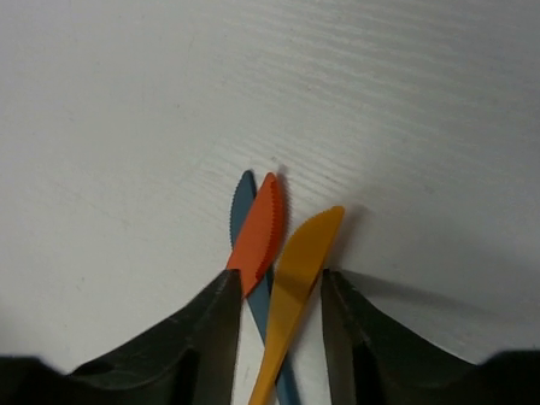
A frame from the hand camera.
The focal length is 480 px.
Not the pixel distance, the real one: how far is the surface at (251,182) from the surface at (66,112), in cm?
~9.5 cm
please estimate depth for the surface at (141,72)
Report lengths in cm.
It's about 16.9 cm away.
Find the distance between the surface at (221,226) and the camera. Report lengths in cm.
17.1 cm from the camera.
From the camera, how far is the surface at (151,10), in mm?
Roughly 158 mm from the viewpoint.
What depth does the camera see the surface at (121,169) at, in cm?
Depth: 19.2 cm.
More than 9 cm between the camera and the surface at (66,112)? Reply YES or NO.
YES
